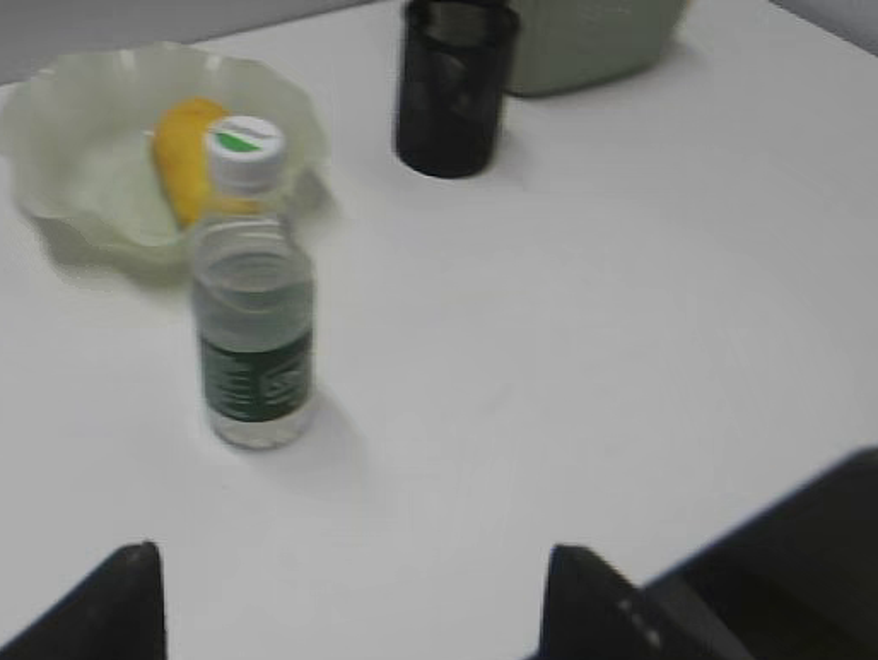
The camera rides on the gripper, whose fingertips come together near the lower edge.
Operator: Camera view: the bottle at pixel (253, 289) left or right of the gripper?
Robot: Left.
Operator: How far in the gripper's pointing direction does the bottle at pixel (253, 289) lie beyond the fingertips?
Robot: 24.8 centimetres.
